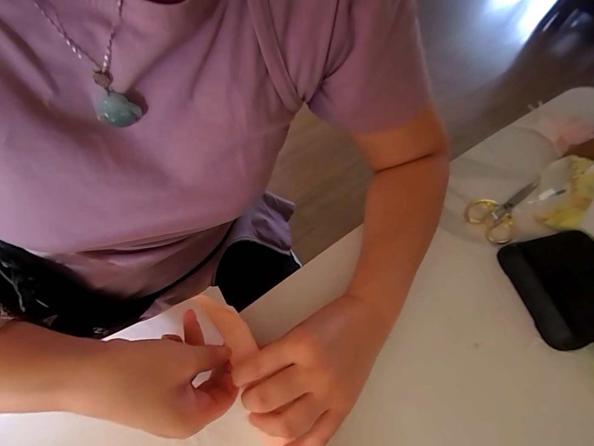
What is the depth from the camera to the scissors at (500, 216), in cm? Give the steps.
Edge pixels: (463, 212), (537, 186)
Physical size parallel to the image plane ≈ 10.7 cm
Size in the image = √((537 − 463)² + (212 − 186)²) = 78 px
Focal length ≈ 310 px
Distance from the camera = focal length × physical size ÷ size in the image = 310 × 10.7 ÷ 78 = 42.5 cm
